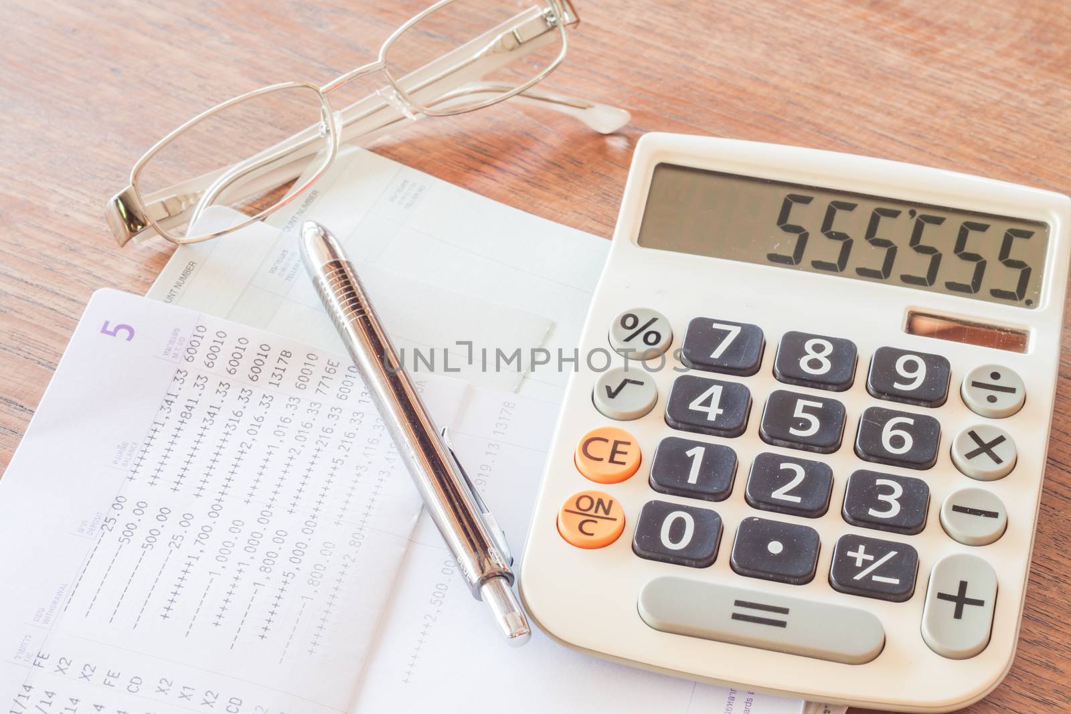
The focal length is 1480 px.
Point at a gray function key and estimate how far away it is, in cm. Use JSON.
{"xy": [762, 620], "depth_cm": 34.9}
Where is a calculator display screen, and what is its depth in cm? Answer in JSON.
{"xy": [844, 235], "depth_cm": 40.2}
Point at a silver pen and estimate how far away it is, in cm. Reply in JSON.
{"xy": [415, 435], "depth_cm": 38.1}
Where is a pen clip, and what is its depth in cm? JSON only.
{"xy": [480, 502], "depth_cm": 37.7}
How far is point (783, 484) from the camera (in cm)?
36.5
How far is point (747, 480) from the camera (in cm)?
36.8
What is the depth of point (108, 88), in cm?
46.5
